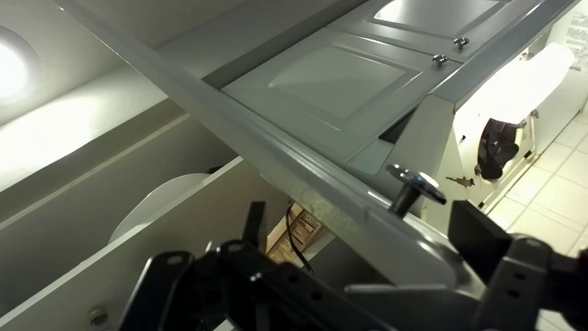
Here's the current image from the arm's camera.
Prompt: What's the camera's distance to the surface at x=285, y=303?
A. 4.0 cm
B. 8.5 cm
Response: B

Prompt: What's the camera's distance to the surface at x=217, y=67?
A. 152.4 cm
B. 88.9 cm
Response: B

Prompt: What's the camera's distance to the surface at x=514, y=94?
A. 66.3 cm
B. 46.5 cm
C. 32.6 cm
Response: A

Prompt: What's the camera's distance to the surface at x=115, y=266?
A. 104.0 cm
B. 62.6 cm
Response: B

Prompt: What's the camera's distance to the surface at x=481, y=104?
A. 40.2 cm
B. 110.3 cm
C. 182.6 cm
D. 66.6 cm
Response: D

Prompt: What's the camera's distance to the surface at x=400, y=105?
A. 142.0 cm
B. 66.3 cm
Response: B

